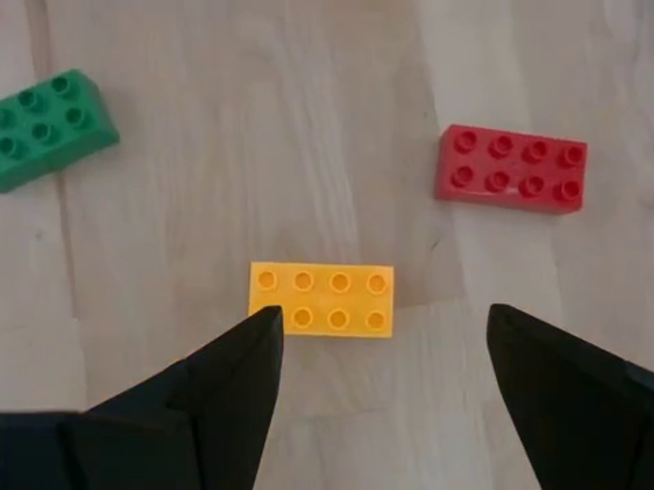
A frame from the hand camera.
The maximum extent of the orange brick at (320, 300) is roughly 6.2 centimetres.
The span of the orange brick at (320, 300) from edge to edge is 3.1 centimetres.
